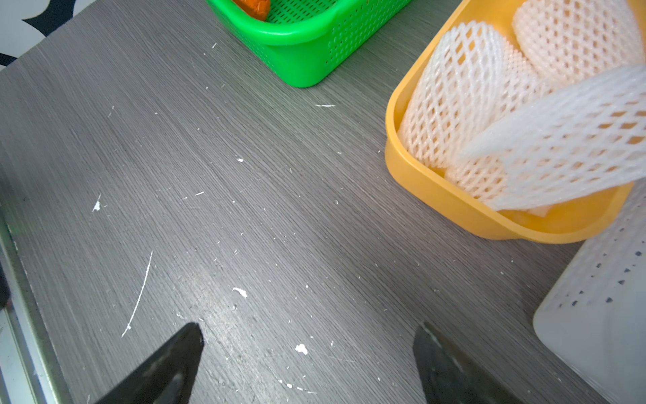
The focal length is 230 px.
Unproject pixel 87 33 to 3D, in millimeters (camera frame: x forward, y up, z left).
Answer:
(366, 259, 362)

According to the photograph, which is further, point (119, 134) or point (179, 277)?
point (119, 134)

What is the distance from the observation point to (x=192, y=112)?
29.2 cm

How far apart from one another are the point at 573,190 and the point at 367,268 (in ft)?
0.471

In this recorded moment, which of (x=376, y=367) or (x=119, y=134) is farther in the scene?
(x=119, y=134)

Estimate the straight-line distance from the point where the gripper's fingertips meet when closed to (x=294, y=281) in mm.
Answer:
126

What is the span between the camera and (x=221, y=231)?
24.2 cm

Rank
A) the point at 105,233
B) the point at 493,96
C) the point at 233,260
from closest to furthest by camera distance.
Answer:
the point at 493,96, the point at 233,260, the point at 105,233

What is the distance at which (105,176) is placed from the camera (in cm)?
28.1

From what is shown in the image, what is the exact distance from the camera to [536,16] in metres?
0.208

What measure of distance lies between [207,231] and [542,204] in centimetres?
27.7

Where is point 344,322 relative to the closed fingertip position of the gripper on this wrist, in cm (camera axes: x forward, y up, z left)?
(10.8, -4.9, -2.9)

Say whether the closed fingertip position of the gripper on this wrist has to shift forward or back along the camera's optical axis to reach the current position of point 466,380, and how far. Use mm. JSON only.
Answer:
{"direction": "back", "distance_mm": 31}

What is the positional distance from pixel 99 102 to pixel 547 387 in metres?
0.567

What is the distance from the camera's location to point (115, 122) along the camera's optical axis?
0.997 ft

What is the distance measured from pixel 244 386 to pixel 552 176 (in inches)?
10.53

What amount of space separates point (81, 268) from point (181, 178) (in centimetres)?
14.0

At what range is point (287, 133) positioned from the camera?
266 mm

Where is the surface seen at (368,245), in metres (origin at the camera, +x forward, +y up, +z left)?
(0.219, -0.038, -0.055)

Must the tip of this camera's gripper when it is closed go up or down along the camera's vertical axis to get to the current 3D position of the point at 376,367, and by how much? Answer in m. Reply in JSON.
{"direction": "down", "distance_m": 0.078}

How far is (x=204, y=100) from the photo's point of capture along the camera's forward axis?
0.295 m

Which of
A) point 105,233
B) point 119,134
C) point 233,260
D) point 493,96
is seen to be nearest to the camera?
point 493,96

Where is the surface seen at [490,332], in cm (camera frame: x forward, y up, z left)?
(18.8, -10.0, -14.9)

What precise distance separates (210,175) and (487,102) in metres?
0.267

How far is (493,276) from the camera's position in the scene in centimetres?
19.9

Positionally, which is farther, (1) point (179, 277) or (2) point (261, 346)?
(1) point (179, 277)

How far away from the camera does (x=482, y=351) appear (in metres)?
0.185
